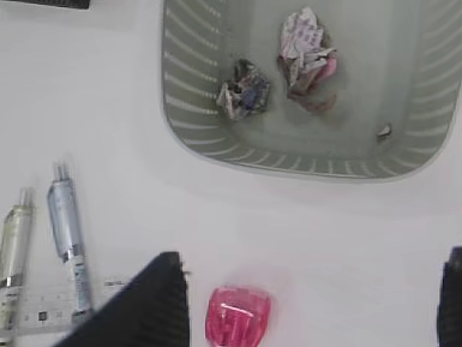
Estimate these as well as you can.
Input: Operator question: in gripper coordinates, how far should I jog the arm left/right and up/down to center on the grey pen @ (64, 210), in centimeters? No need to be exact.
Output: left by 15 cm, then down by 12 cm
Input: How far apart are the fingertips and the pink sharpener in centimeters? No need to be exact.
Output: approx. 25 cm
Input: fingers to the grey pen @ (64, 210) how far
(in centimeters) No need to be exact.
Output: approx. 30 cm
